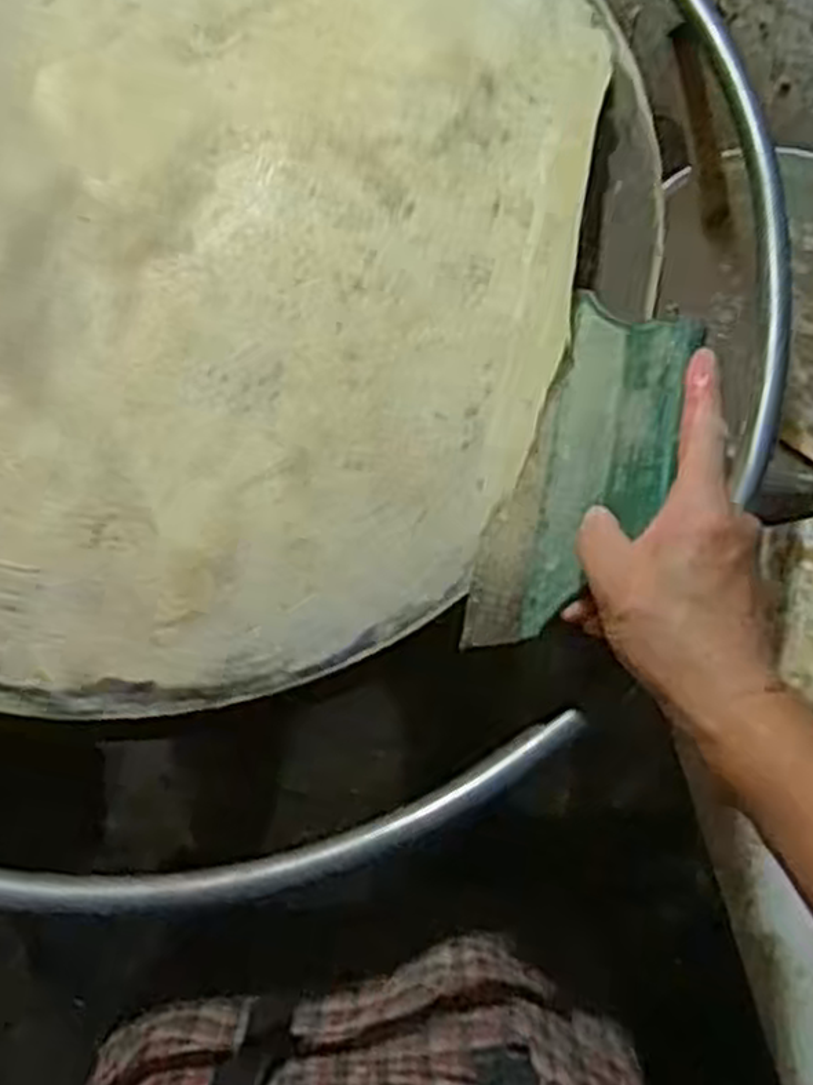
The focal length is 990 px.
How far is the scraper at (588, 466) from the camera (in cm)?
49.1
